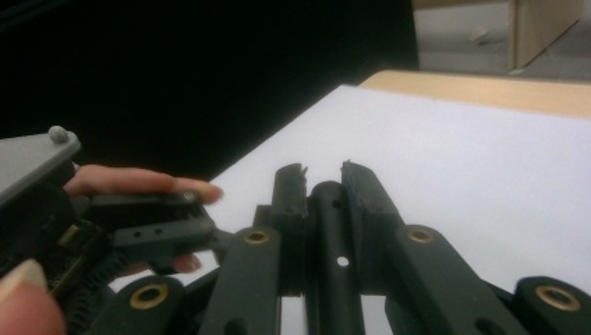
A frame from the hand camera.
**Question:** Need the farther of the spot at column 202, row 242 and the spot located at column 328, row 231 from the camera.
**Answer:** the spot at column 202, row 242

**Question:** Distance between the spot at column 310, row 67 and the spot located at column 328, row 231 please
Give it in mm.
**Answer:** approximately 1319 mm

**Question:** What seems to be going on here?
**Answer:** Someone's hand is at the left by a dark mechanical device, perhaps handling or adjusting it, while a black gripper points out over a white surface.

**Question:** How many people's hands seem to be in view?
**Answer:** Apparently one, at the left

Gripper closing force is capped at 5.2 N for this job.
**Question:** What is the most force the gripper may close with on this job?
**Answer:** 5.2 N

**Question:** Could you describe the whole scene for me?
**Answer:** A black gripper with brass-coloured rings at its joints reaches up from the bottom of the view over a plain white surface. Fingers show at the left around a dark and grey mechanical device. Behind are a large black area and, at the upper right, a light wooden edge with a greyish background beyond it.

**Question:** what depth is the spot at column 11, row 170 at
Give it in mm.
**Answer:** approximately 101 mm

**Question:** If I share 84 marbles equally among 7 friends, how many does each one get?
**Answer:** Each friend gets 12 marbles.

